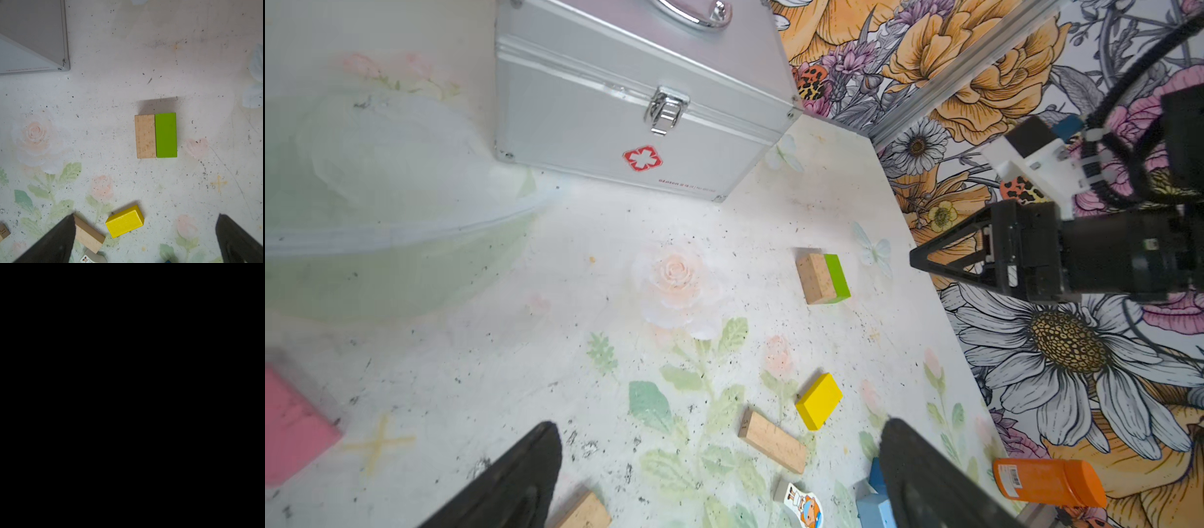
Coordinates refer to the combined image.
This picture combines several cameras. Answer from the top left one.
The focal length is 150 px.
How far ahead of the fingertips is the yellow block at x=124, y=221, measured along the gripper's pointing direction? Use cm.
10.2 centimeters

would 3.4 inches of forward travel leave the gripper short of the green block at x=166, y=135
yes

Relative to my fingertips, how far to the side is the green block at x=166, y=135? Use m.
0.032 meters right

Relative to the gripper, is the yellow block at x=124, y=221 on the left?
yes

